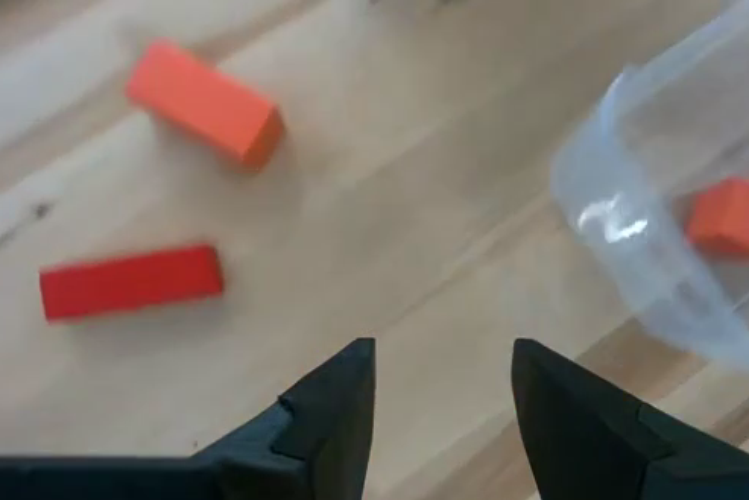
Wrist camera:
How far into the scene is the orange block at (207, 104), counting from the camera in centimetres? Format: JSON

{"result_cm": 21.4}

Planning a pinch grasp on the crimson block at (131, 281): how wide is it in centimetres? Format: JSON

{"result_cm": 2.4}

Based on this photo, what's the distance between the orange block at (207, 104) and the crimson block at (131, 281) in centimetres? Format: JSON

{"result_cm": 8.7}

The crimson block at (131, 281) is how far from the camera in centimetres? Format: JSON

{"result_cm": 22.1}

